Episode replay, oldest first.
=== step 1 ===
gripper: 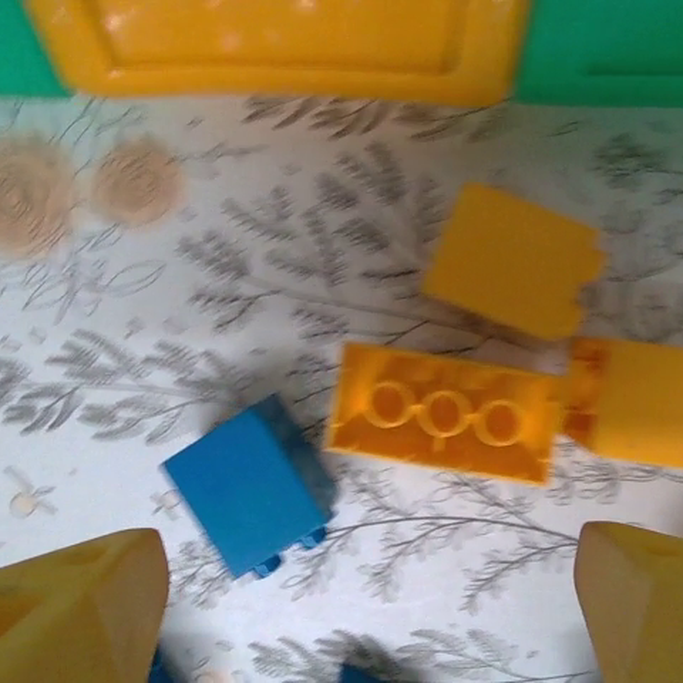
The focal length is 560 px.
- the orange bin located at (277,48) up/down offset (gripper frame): 8.0 centimeters up
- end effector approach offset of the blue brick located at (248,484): 5.2 centimeters
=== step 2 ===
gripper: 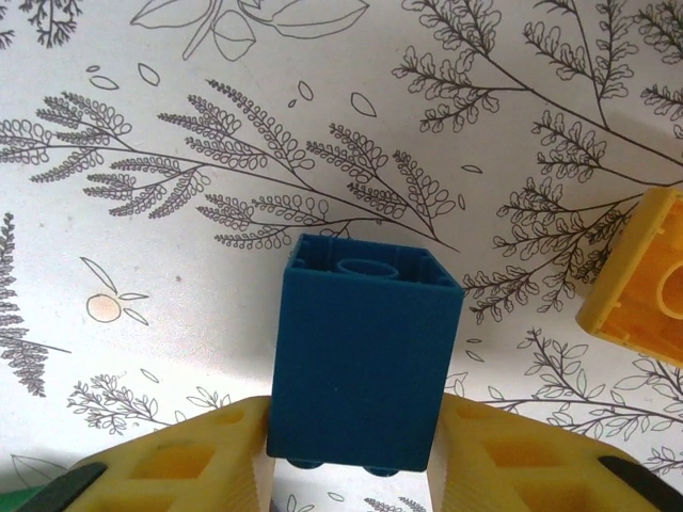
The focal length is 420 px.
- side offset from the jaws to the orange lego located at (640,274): 5.9 centimeters right
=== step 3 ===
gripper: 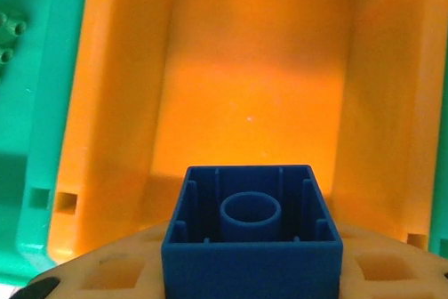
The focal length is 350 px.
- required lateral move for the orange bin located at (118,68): left
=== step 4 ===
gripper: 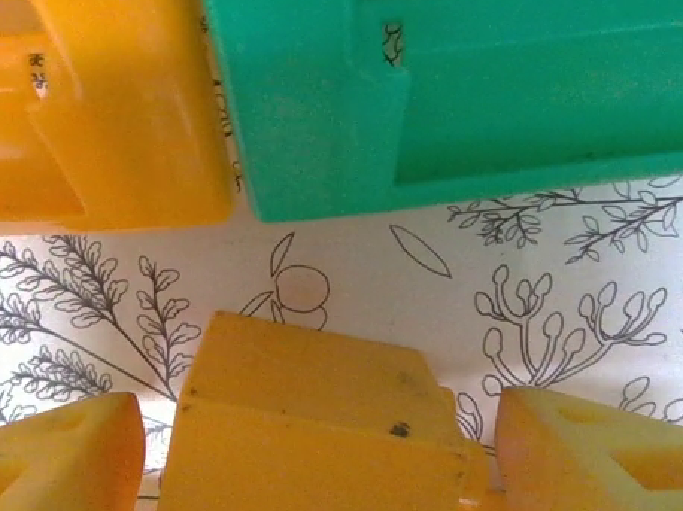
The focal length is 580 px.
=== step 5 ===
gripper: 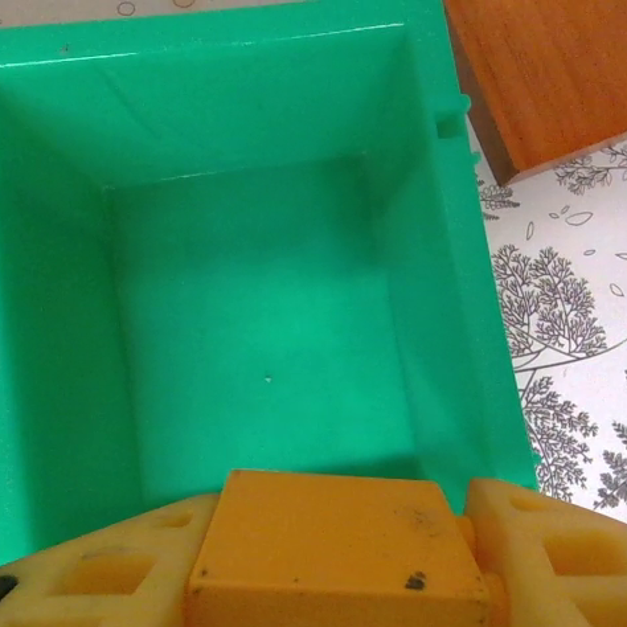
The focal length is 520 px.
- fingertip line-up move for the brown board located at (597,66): 9.7 centimeters right, 7.6 centimeters up
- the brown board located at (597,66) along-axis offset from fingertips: 14.2 centimeters
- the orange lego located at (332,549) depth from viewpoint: 6.7 centimeters
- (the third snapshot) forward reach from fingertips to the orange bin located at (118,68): 4.7 centimeters
